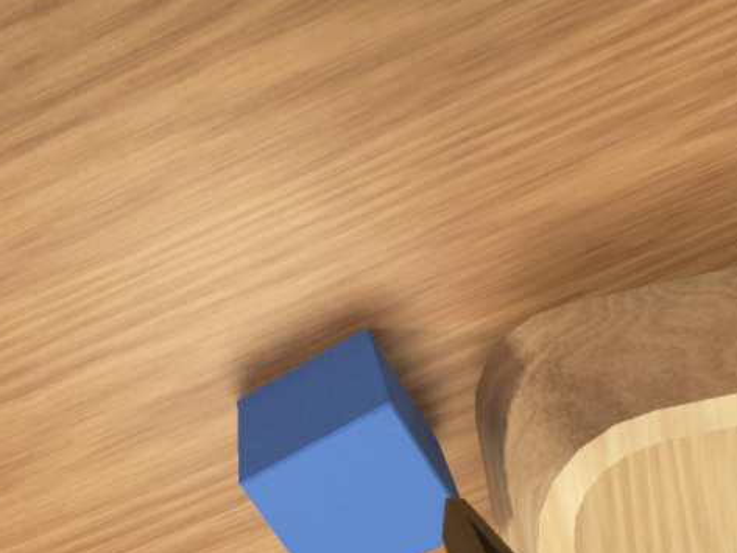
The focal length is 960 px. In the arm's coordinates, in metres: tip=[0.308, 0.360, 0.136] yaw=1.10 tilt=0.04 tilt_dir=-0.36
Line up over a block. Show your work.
Block: pixel (343, 466)
Where the gripper would land: (222, 311)
Gap right in the image ≈ 0.026 m
Gap up in the image ≈ -0.018 m
Image right, in the arm's axes = (cos(yaw), sin(yaw)) = (cos(1.10), sin(1.10)) = (0.454, 0.891)
Image up, in the arm's axes = (-sin(yaw), cos(yaw)) = (-0.891, 0.454)
Move = gap right * image right + gap up * image up = 0.026 * (0.454, 0.891) + (-0.018) * (-0.891, 0.454) = (0.028, 0.015) m
Target = tip + move = (0.308, 0.360) + (0.028, 0.015) = (0.336, 0.375) m
Length of the move = sqrt(0.028^2 + 0.015^2) = 0.032 m
Lined up before the move (within 0.02 m)? 0.032 >= 0.02, so no
